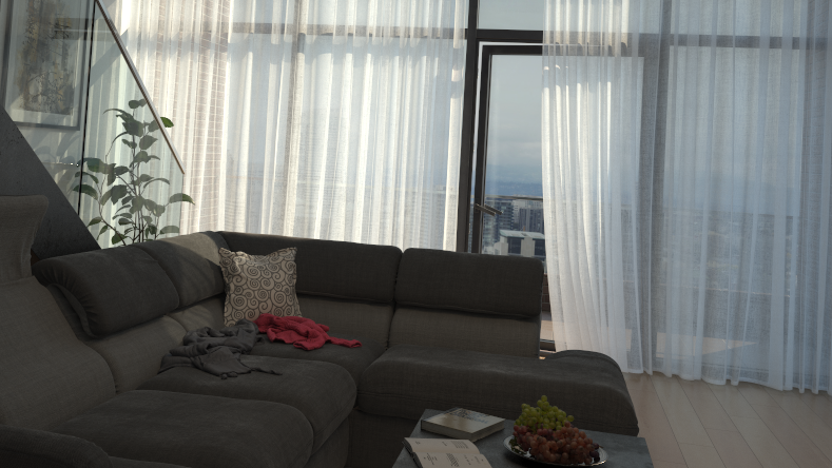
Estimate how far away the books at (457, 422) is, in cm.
294.6
